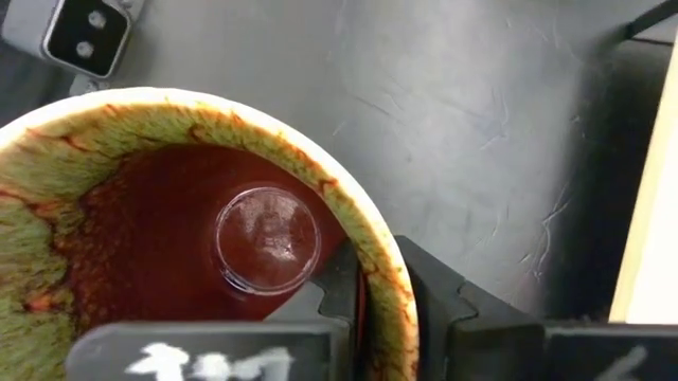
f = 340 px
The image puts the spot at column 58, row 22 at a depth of 0.18 m.
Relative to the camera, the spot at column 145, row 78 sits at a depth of 0.22 m.
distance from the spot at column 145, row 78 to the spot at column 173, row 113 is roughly 0.19 m
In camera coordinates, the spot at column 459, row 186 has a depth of 0.22 m.
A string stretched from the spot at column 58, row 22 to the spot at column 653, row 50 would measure 0.35 m.
